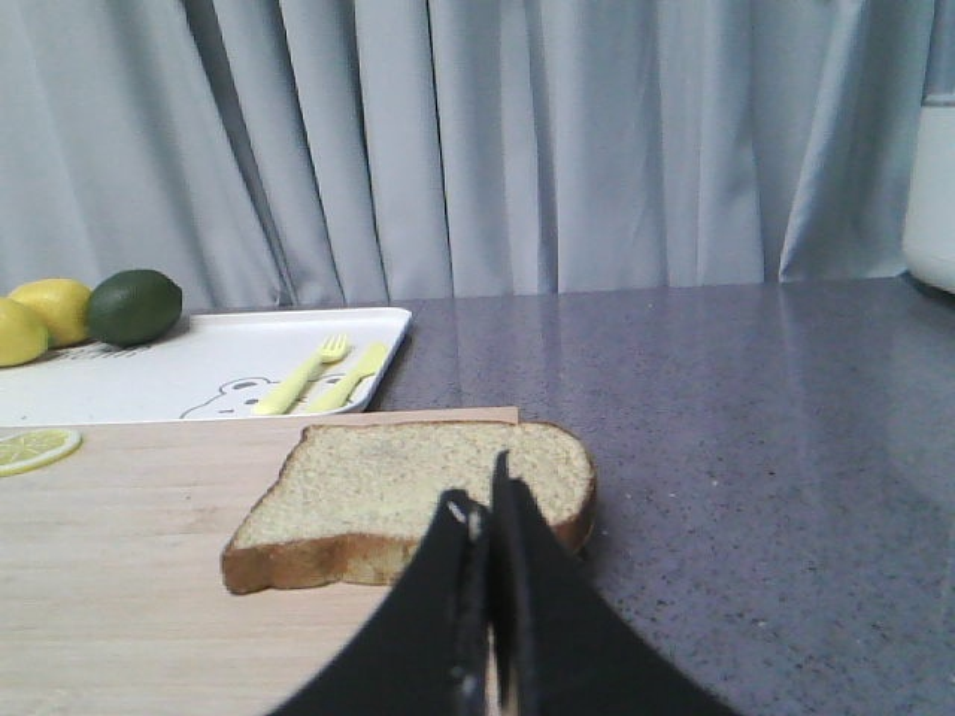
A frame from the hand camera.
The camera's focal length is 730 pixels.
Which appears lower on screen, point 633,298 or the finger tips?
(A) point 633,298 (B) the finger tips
B
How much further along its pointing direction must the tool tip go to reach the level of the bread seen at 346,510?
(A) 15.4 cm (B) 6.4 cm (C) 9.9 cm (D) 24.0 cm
A
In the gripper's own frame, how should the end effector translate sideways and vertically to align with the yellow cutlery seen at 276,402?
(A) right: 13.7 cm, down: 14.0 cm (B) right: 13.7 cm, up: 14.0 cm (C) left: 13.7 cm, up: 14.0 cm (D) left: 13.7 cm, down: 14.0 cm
D
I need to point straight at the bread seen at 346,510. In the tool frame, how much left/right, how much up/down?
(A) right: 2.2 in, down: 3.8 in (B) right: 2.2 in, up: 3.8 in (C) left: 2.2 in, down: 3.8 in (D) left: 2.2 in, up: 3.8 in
C
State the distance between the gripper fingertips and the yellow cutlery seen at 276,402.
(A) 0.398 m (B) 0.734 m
A
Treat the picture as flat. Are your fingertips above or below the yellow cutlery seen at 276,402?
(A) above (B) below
B
